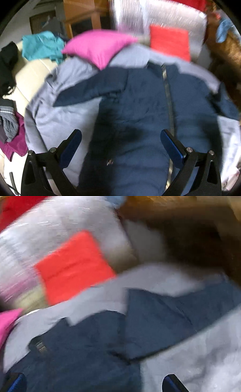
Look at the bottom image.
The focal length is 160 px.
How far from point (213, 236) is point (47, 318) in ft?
2.89

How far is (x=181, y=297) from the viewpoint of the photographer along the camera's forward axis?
39.7 centimetres

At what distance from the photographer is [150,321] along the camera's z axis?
0.31 metres

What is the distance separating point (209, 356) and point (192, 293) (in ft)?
0.60

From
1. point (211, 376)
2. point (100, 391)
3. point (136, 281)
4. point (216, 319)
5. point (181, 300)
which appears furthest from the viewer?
point (136, 281)

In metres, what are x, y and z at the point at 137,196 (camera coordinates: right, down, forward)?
(0.080, -0.392, 0.569)

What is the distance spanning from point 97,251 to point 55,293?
1.088ft

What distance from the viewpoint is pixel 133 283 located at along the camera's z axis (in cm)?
65.5

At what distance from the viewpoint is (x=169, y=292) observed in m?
0.49

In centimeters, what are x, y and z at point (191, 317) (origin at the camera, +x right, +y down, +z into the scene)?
(15.6, 4.4, 33.5)

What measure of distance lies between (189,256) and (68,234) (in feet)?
2.46

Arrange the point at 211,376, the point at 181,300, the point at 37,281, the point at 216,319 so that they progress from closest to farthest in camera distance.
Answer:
the point at 211,376 < the point at 216,319 < the point at 181,300 < the point at 37,281

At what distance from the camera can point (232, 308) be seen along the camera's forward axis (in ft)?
1.08

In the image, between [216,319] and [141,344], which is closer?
[141,344]

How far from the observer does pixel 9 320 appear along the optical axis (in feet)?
2.07

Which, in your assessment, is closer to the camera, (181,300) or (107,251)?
(181,300)

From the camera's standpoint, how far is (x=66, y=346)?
427mm

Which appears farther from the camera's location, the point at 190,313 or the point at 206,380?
the point at 190,313

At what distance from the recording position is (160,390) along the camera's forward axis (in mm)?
243

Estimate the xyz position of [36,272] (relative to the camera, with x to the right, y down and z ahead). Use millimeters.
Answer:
(-542, -157, 976)

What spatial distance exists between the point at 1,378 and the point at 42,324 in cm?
31.4

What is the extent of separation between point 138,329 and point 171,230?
0.91 m

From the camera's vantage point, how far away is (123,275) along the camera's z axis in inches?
30.36
